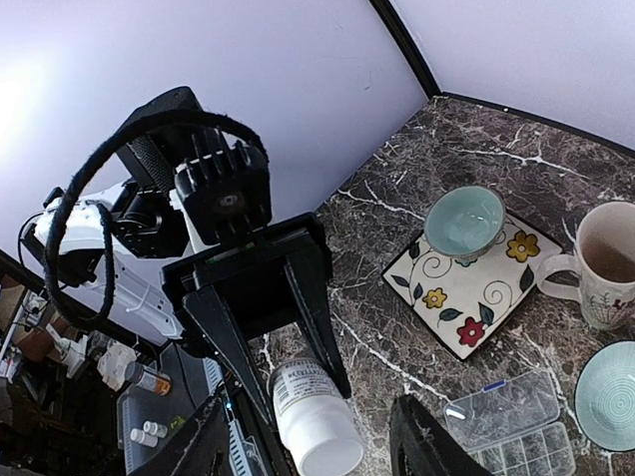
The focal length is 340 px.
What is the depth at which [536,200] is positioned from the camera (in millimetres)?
454

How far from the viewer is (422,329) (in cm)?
46.1

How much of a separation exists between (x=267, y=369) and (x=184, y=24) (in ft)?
2.21

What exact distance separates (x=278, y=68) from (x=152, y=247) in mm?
528

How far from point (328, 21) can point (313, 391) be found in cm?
74.1

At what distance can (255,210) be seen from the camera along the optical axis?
146 millimetres

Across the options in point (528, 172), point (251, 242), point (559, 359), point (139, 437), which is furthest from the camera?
point (139, 437)

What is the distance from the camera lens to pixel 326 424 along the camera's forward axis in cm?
11.8

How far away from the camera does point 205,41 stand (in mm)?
568

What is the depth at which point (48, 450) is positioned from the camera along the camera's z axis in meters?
1.65

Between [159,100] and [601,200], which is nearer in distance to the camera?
[159,100]

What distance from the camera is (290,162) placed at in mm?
756

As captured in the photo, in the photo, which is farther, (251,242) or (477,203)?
(477,203)

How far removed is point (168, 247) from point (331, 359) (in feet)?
0.61

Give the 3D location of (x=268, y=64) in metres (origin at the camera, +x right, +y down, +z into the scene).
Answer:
(-0.100, -0.358, 0.639)

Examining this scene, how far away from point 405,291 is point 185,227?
0.34 metres

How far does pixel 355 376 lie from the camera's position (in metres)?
0.48

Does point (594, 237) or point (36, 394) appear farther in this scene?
point (36, 394)

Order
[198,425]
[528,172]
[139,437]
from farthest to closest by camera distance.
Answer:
[139,437] > [528,172] > [198,425]

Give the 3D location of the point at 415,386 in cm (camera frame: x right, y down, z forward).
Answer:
(13.3, 19.9, 41.7)

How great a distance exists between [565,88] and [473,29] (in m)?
0.20

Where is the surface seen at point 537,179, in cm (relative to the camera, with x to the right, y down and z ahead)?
(35.8, -9.5, 47.2)

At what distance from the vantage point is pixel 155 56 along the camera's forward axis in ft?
1.77
